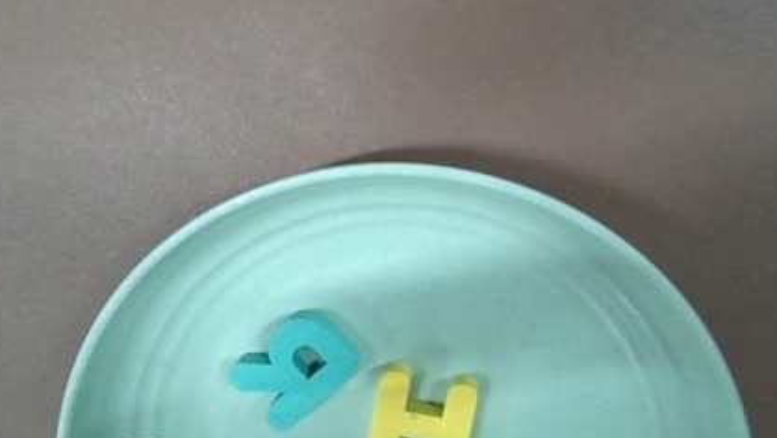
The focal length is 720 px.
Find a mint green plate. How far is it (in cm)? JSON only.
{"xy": [451, 270], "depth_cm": 21.0}
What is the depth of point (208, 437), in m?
0.226
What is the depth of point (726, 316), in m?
0.217
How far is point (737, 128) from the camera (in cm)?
20.7
